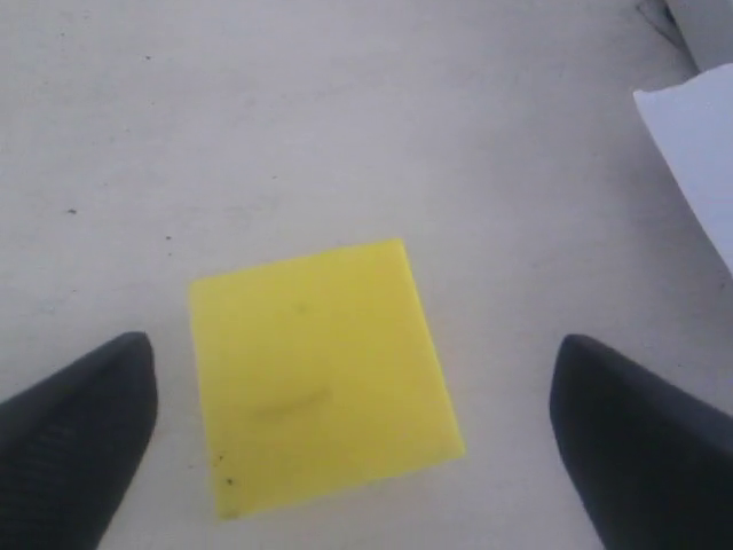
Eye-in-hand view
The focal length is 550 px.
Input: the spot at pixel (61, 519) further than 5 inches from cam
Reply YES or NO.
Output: NO
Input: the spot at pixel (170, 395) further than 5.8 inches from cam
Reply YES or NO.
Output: YES
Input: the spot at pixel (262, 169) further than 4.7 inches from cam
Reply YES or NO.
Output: YES
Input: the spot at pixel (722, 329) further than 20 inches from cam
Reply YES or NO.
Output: NO
